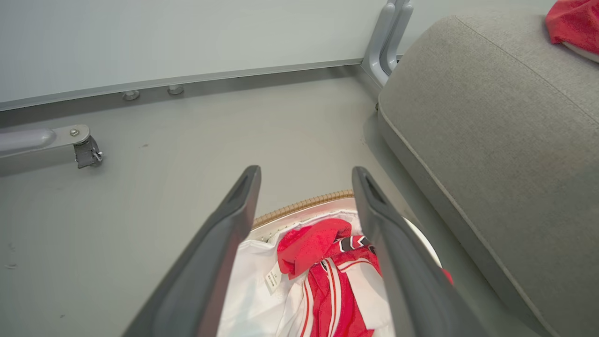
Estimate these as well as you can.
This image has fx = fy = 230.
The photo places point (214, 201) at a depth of 48 centimeters.
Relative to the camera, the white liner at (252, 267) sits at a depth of 34 centimeters.
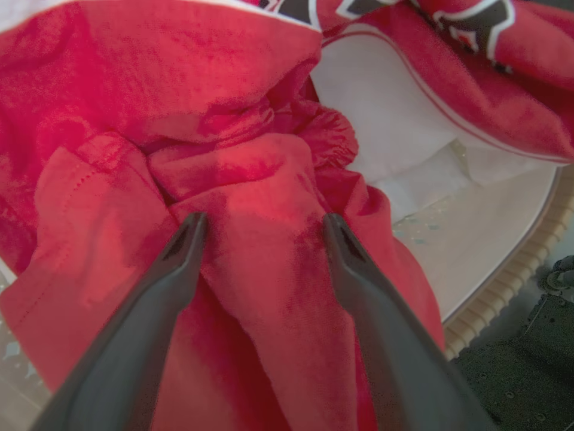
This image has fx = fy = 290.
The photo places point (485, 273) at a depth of 13 centimeters.
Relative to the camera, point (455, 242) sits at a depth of 16 centimeters.
